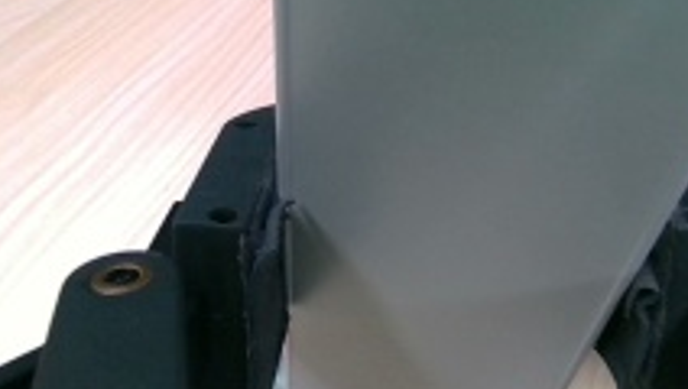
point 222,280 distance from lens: 78 millimetres
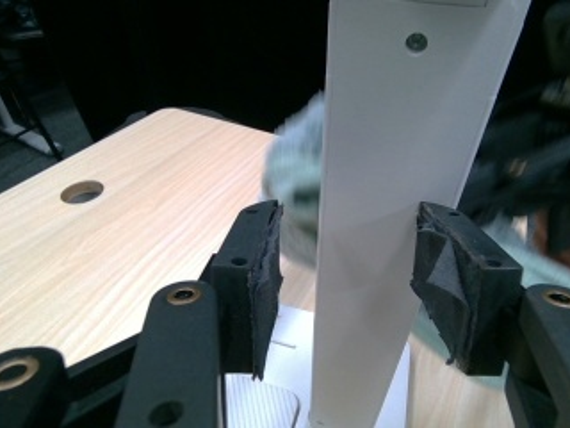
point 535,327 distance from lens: 60 millimetres
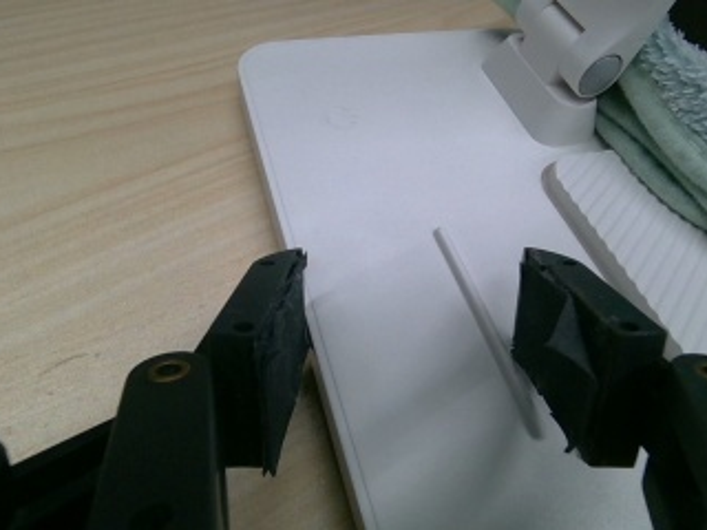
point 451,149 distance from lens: 138 millimetres
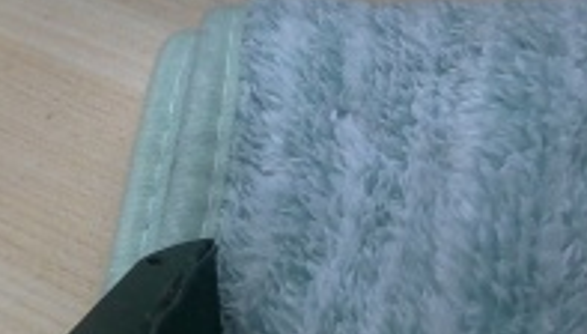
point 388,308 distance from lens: 96 millimetres
